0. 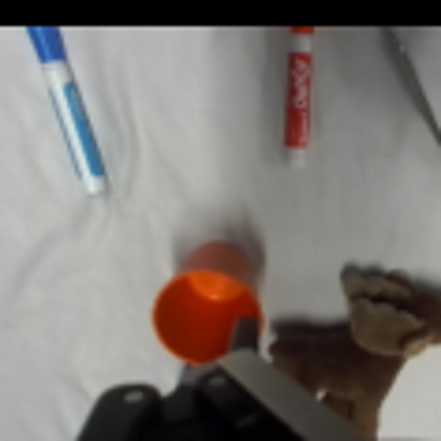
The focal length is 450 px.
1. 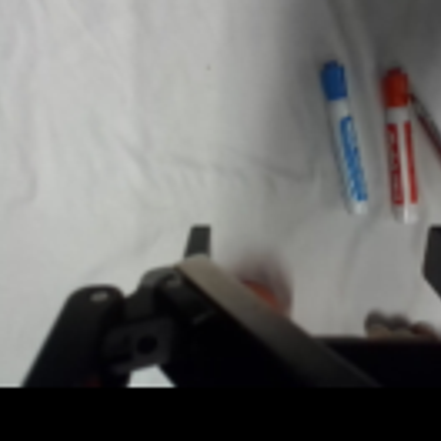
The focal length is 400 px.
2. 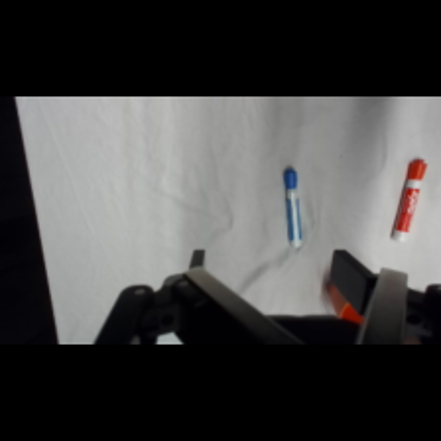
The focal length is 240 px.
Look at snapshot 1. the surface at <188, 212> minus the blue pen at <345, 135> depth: 5.2 centimetres
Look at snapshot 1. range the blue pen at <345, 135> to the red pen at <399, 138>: 4.0 centimetres
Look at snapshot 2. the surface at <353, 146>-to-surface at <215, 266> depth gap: 6.9 centimetres
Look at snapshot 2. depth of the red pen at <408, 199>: 35.5 centimetres
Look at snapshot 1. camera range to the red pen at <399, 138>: 29.8 centimetres
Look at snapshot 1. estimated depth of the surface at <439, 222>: 31.5 centimetres
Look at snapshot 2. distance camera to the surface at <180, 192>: 39.6 centimetres
